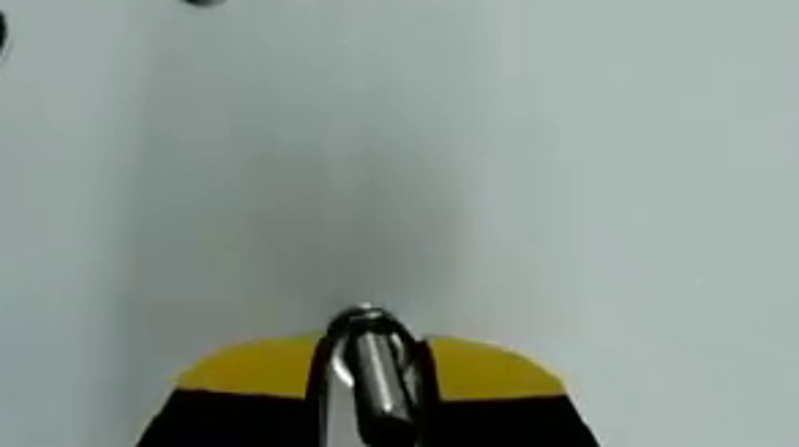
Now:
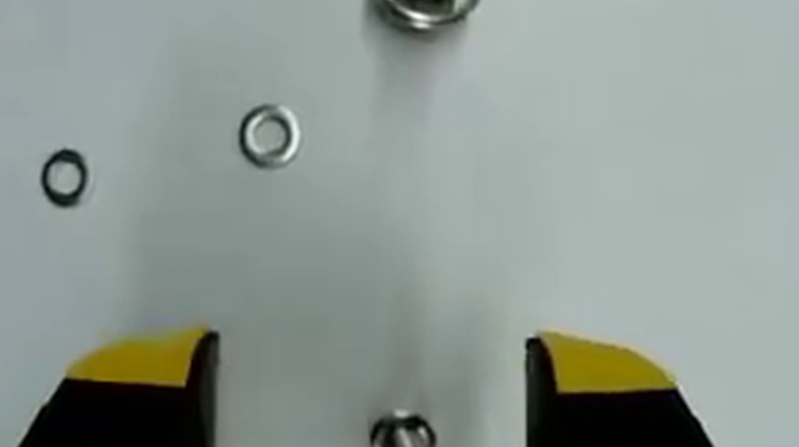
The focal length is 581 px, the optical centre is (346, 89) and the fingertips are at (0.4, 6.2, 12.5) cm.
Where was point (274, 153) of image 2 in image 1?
out of view
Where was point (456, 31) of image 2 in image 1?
out of view
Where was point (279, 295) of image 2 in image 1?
[215, 158]
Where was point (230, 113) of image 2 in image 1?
out of view
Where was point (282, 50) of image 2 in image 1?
out of view
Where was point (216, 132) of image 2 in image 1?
out of view
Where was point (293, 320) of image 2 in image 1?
[231, 187]
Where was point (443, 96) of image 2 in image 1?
out of view
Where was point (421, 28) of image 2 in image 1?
out of view
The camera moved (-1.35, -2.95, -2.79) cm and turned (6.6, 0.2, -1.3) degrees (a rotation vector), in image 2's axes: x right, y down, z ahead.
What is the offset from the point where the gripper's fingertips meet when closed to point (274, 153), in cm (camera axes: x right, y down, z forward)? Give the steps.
Same point in image 1: out of view, so can't triangulate
Depth by eye ~ 17.9 cm
Right of the camera = (x - centre x) * depth / focal length = (274 - 346) * 17.9 / 581 = -2.2 cm
Down from the camera = (y - centre y) * depth / focal length = (153 - 89) * 17.9 / 581 = 2.0 cm
From the fingertips = (right, down, depth) - fingertips = (-2.2, 2.0, 17.9) - (0.4, 6.2, 12.5) = (-2.6, -4.2, 5.4) cm
Between the fingers? no
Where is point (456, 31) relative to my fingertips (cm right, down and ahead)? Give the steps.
Same point in image 1: out of view, so can't triangulate
Depth by eye ~ 19.2 cm
Right of the camera = (x - centre x) * depth / focal length = (456 - 346) * 19.2 / 581 = 3.6 cm
Down from the camera = (y - centre y) * depth / focal length = (31 - 89) * 19.2 / 581 = -1.9 cm
From the fingertips = (right, down, depth) - fingertips = (3.6, -1.9, 19.2) - (0.4, 6.2, 12.5) = (3.2, -8.1, 6.7) cm
Between the fingers? no
